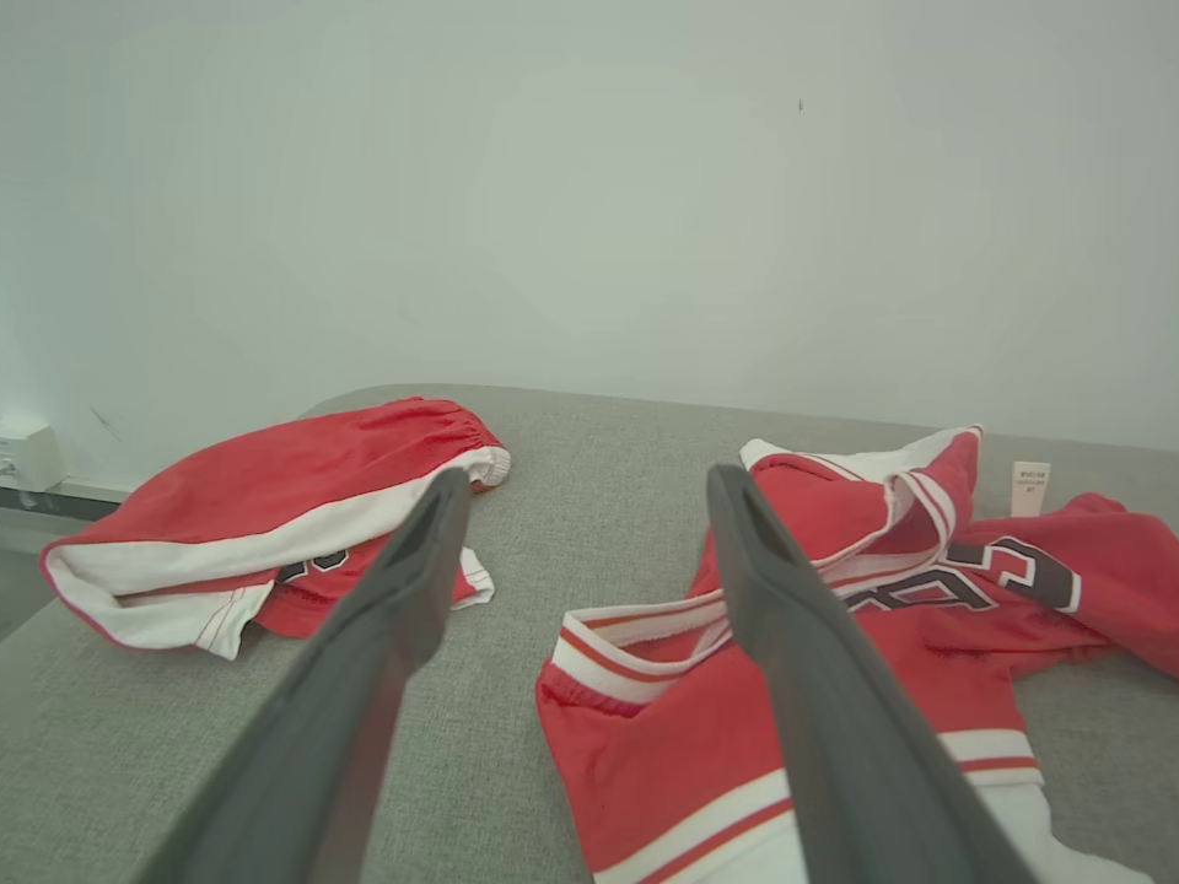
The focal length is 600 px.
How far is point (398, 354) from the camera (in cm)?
69.3
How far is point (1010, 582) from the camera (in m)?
0.245
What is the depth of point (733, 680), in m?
0.217
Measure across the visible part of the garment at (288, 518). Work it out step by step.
True size ≈ 21.6 cm
Edges: (108, 637), (459, 406)
Apparent size = sqrt((459 - 108)^2 + (637 - 406)^2) = 420 px
